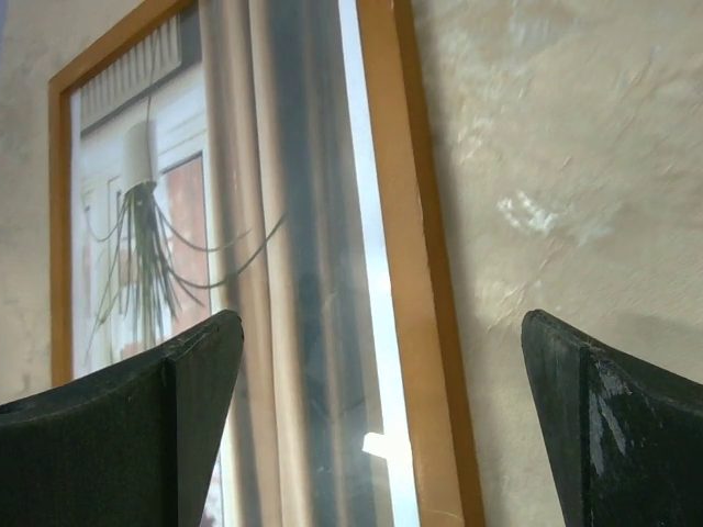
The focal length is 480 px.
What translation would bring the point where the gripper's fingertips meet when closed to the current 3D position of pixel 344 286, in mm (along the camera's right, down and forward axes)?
(-13, -7, 88)

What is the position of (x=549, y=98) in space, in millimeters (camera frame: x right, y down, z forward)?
(80, -67, 188)

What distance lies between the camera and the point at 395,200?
0.210 metres

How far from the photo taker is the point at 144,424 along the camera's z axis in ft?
0.303

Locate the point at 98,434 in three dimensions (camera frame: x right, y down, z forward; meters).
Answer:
(-0.040, 0.027, 0.078)

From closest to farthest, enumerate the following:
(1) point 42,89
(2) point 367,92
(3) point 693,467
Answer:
(3) point 693,467
(2) point 367,92
(1) point 42,89

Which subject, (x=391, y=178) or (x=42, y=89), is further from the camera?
(x=42, y=89)

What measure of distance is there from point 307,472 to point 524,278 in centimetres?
14.3

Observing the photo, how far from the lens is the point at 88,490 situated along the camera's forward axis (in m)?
0.076

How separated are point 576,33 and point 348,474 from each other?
215 millimetres

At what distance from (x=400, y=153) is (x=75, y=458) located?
170mm

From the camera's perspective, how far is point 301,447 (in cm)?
24.1

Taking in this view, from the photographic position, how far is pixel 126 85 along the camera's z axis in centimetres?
37.1

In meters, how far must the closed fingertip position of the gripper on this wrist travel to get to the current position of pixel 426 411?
0.064

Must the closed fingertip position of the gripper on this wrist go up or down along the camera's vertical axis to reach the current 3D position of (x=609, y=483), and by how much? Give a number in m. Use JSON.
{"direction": "down", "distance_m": 0.026}

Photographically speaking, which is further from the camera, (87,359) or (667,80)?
(87,359)

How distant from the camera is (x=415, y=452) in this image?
196mm

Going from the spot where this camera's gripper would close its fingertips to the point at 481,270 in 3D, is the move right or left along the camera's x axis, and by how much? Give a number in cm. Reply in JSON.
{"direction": "right", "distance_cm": 4.6}

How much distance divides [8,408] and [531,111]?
0.628 feet

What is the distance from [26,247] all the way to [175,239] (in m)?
0.250

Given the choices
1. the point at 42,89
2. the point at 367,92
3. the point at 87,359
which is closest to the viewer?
the point at 367,92

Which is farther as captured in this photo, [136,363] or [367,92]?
[367,92]

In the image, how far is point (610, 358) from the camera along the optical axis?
3.82 inches

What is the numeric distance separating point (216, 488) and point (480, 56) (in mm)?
265

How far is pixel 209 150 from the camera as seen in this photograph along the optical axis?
30.5 centimetres

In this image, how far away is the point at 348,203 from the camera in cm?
24.0

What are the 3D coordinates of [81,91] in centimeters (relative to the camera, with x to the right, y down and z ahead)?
(-22.3, -14.3, 41.3)
